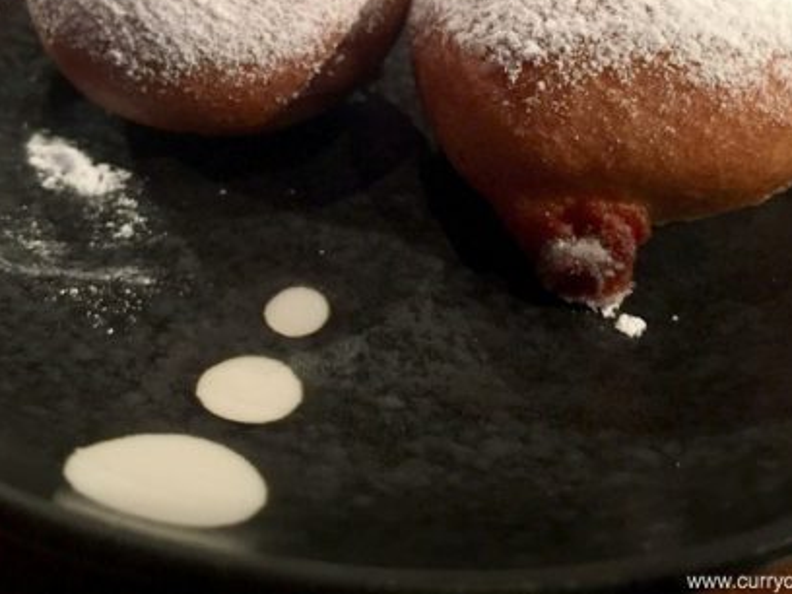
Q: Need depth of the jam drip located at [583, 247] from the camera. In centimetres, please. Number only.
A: 26.9
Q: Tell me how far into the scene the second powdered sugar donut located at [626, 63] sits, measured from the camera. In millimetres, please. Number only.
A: 266
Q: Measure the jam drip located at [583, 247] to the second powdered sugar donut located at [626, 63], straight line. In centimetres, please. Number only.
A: 2.7
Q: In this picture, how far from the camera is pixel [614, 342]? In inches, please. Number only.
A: 10.5
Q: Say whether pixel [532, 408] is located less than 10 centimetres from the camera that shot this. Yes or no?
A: no
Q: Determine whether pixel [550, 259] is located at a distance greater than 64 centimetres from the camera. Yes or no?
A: no
